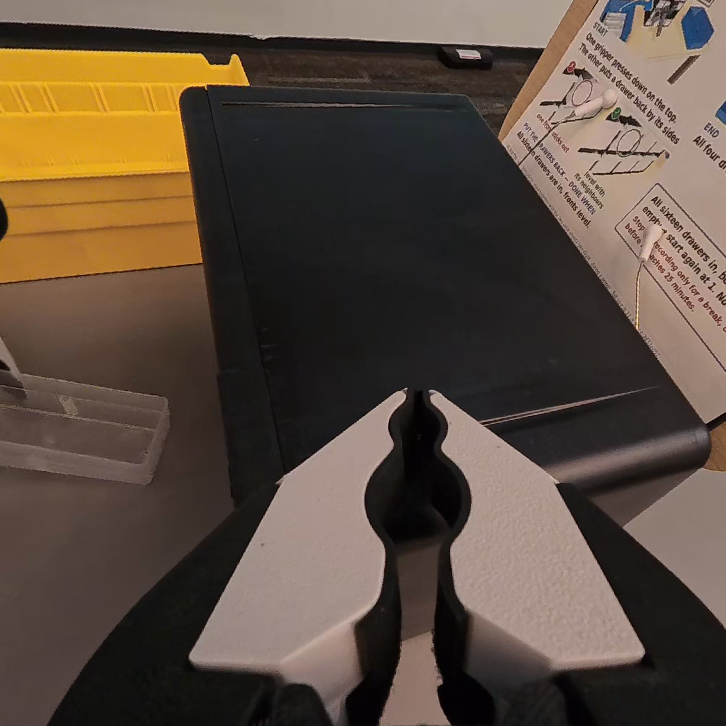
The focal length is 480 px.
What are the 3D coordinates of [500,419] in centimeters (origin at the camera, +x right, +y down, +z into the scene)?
(4.7, 2.0, 15.3)

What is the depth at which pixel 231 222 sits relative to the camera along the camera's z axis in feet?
0.69

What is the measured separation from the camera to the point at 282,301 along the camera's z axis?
183 mm

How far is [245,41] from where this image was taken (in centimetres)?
273.4

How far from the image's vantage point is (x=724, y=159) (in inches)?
9.89

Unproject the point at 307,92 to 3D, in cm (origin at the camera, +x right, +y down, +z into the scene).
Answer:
(-2.5, -14.0, 28.8)

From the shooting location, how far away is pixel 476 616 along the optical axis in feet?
0.21

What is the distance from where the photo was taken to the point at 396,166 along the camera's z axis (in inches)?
9.80

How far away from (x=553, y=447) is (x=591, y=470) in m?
0.01

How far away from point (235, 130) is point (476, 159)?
0.388 ft

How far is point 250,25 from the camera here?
2.67 meters

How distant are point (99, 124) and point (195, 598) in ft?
2.11

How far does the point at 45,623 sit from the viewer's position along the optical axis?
0.30 m

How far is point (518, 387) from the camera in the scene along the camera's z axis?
0.531 feet

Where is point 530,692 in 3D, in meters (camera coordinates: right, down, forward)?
(0.021, 0.042, 0.052)
